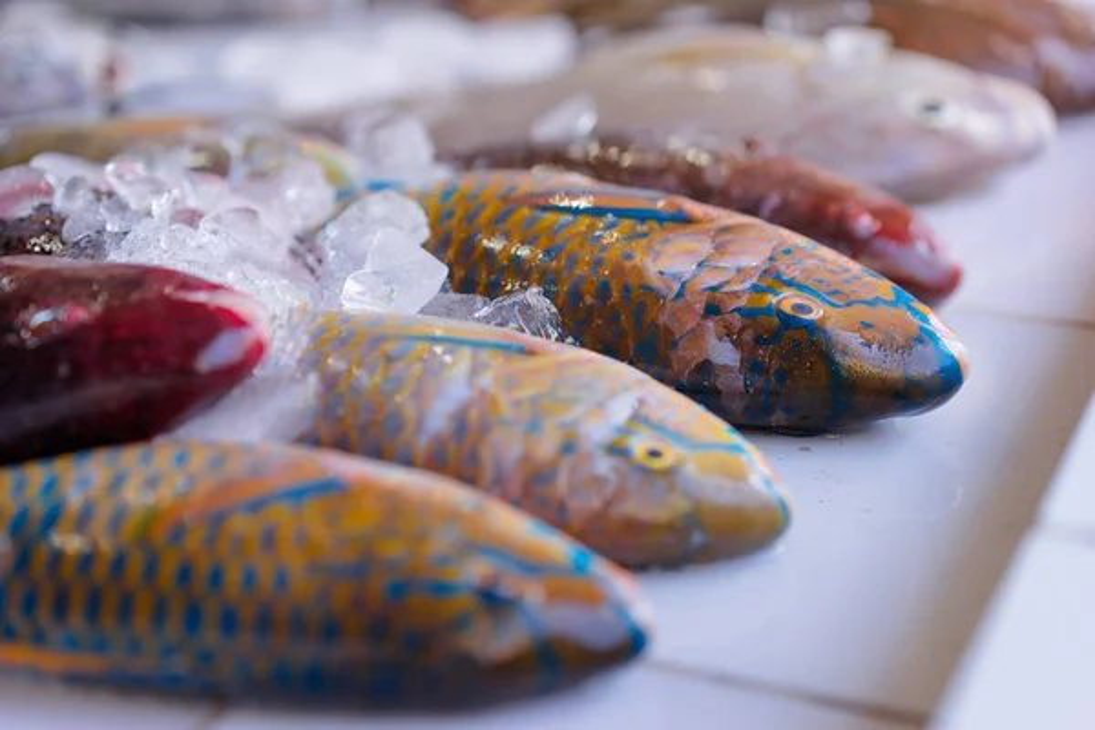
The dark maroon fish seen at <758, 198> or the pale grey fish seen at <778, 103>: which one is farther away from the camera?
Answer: The pale grey fish.
